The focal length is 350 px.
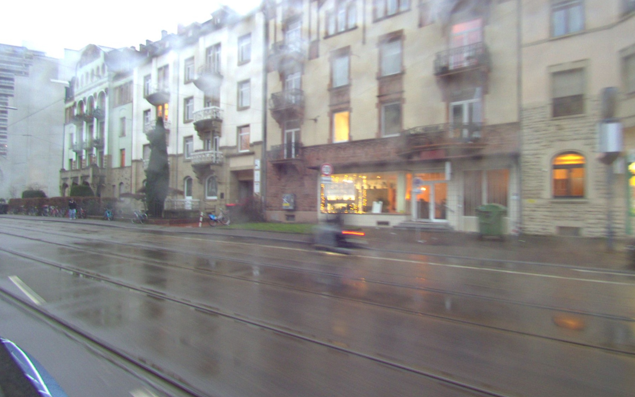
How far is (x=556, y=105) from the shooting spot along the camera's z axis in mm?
15528

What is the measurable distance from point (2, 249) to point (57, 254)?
3.14 m

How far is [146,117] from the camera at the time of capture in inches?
1462

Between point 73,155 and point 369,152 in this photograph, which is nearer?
point 369,152

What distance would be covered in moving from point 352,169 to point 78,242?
14.3 meters

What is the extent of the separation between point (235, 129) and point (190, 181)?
7.95 m

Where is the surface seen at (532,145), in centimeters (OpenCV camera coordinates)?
(968, -234, 1601)

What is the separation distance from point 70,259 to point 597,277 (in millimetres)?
18630

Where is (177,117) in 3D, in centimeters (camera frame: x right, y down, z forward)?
(-1315, -738, 3300)

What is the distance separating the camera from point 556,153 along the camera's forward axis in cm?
1550

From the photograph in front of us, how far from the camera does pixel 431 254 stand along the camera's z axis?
12.0m

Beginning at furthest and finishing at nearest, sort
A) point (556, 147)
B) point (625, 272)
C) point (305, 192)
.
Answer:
point (305, 192) > point (556, 147) > point (625, 272)

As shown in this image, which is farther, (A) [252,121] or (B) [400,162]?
(A) [252,121]

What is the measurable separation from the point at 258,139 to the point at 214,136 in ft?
17.9

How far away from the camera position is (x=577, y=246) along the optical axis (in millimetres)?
12596

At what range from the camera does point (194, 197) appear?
103 ft

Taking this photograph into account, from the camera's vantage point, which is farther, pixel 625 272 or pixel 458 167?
pixel 458 167

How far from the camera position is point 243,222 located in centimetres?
2376

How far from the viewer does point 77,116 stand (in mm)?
46143

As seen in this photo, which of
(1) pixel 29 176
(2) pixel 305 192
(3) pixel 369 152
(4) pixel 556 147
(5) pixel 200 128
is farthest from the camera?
(1) pixel 29 176

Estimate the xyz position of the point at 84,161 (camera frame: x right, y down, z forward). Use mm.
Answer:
(-29159, -4441, 44042)

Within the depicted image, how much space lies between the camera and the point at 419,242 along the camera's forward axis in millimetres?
14207

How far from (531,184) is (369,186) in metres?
10.4
